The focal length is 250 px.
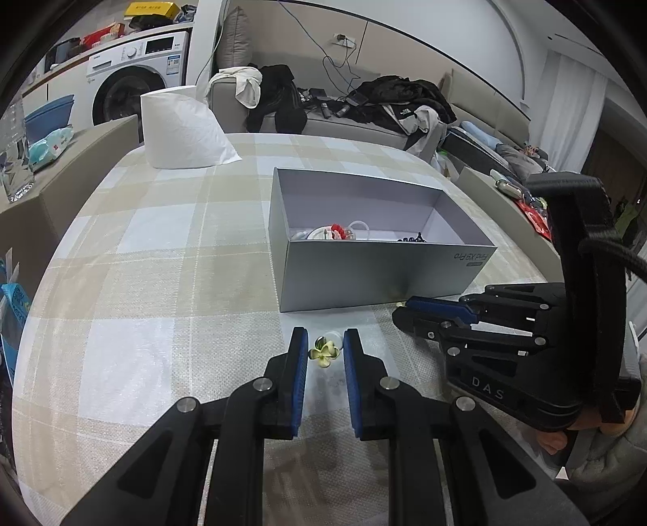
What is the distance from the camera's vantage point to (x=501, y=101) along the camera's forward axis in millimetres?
1656

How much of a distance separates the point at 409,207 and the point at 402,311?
0.13m

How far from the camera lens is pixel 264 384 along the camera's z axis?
0.256 ft

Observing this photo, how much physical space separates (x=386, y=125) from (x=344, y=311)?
1.43 m

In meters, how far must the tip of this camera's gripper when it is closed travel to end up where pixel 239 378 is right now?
0.05

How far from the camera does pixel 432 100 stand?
1.14 metres

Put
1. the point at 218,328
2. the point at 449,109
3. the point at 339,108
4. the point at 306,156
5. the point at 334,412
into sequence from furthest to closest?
the point at 449,109 → the point at 339,108 → the point at 306,156 → the point at 218,328 → the point at 334,412

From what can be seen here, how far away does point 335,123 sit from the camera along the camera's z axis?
1.06 metres

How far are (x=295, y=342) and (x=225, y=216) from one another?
0.584 ft

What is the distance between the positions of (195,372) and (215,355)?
0.02 m

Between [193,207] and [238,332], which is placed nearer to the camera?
[238,332]

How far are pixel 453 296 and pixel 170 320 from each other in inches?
9.35

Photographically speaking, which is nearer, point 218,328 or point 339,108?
point 218,328

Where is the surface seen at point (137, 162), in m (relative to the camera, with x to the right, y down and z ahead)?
(-0.306, -0.186, 0.293)

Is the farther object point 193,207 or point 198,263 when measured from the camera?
point 193,207

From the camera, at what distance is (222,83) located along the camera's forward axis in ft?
2.54

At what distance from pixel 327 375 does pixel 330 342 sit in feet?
0.12

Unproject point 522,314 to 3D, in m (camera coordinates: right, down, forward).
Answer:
(0.133, 0.025, 0.127)

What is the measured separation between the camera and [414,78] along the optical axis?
1505 mm

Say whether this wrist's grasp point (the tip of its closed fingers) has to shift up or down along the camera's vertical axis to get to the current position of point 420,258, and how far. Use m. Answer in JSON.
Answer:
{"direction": "up", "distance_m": 0.047}

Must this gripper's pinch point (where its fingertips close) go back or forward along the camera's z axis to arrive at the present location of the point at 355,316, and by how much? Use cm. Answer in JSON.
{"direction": "forward", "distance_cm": 5.0}

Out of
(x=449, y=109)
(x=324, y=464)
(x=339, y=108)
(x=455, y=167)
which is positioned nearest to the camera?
(x=324, y=464)

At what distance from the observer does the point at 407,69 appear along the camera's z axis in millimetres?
1432

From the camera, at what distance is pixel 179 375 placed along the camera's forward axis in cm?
12.2

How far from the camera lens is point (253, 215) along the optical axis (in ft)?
0.79

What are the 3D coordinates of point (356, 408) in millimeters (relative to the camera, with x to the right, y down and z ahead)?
(11, 42, 71)

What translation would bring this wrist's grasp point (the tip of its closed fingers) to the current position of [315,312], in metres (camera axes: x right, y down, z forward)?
(-0.005, -0.009, 0.046)
